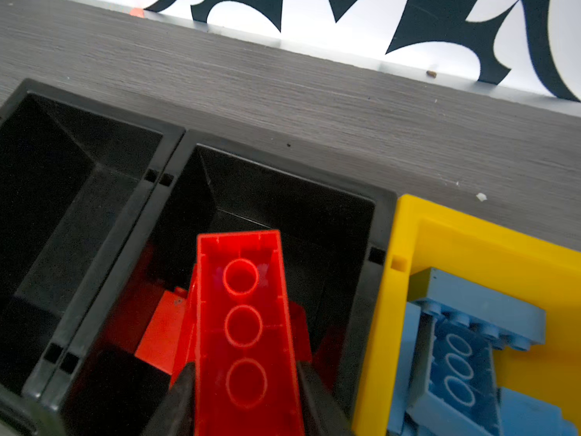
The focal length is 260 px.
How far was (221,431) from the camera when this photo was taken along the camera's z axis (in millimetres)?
71

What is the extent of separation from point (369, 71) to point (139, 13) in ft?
1.024

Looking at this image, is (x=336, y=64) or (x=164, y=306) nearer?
(x=164, y=306)

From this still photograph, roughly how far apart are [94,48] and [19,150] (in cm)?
19.9

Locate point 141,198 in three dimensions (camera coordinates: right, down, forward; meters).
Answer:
(-0.079, -0.009, 0.128)

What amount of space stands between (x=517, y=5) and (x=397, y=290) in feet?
0.962

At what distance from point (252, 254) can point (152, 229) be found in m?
0.061

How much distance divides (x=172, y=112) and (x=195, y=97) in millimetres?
29

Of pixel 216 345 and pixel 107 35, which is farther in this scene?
pixel 107 35

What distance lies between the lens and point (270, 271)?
0.096 meters

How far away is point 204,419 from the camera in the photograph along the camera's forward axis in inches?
2.80

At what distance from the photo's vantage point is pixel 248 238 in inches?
3.71

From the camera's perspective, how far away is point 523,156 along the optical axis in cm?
26.9

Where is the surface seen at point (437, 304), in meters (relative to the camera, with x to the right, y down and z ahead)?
(0.085, 0.048, 0.170)

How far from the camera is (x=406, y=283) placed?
0.408ft

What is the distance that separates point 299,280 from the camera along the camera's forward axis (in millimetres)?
198

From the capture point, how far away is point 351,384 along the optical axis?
10.8cm

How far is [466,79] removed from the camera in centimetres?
32.8

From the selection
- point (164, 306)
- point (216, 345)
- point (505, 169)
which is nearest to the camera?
point (216, 345)

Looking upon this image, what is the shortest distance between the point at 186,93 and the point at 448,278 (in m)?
0.274

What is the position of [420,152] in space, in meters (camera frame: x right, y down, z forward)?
(0.115, -0.055, 0.262)

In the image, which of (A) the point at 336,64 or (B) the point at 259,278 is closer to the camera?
(B) the point at 259,278

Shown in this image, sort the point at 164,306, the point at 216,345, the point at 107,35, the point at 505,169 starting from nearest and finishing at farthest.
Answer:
the point at 216,345
the point at 164,306
the point at 505,169
the point at 107,35
